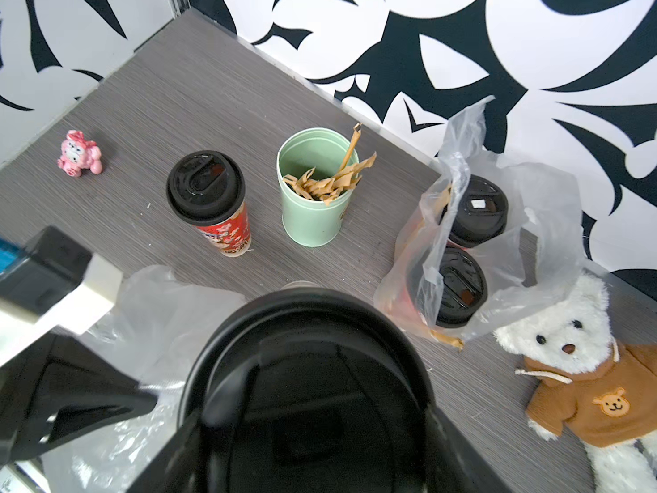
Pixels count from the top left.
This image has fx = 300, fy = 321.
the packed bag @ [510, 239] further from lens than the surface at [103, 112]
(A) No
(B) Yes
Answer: (A)
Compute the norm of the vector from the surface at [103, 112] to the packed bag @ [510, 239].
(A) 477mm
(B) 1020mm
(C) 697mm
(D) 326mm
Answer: (C)
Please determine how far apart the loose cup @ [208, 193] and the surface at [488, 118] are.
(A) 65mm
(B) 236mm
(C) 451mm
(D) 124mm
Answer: (C)
